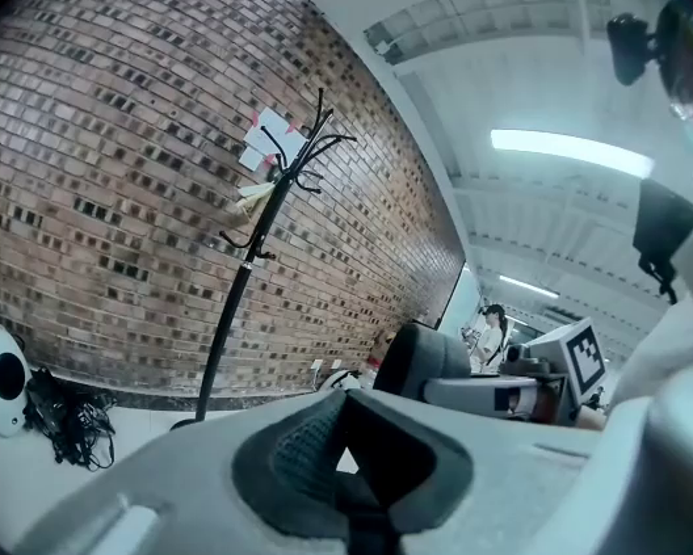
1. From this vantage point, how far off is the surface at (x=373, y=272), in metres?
1.650 m
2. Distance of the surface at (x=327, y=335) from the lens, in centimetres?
148.2 cm
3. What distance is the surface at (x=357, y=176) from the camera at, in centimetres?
127.1 cm
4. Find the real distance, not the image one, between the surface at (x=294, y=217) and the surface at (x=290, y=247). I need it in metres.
0.169 m
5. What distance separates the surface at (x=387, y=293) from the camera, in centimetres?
188.3 cm
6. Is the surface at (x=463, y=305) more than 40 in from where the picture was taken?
yes
